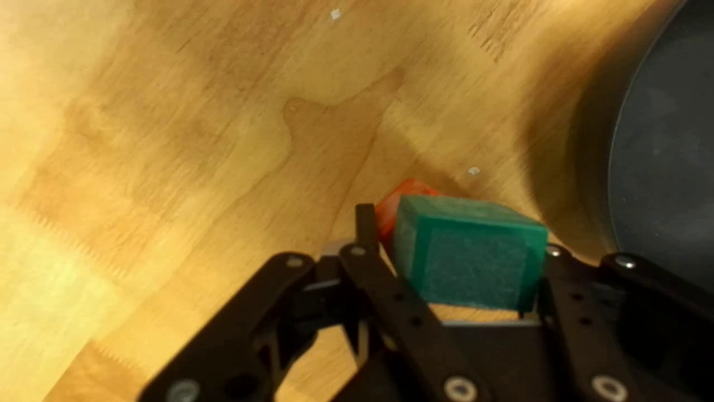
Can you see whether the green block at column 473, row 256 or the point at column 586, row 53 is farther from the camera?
point at column 586, row 53
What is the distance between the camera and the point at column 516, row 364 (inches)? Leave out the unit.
3.3
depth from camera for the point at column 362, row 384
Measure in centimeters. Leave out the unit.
7.9
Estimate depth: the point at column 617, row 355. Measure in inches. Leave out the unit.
3.0
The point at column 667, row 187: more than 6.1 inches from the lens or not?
Yes
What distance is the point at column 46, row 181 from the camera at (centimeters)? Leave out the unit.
21.1
